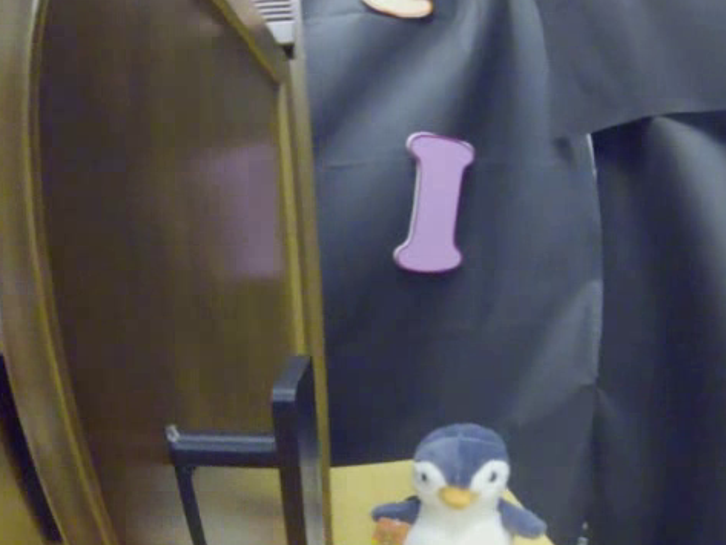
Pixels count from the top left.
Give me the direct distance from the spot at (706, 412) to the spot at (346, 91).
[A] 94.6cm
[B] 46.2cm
[A] 94.6cm
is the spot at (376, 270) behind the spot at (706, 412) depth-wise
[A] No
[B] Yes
[B] Yes
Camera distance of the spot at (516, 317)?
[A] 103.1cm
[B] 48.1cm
[A] 103.1cm
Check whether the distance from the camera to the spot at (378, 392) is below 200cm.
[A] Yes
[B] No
[A] Yes
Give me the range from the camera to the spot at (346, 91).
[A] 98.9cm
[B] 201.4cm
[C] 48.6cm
[A] 98.9cm
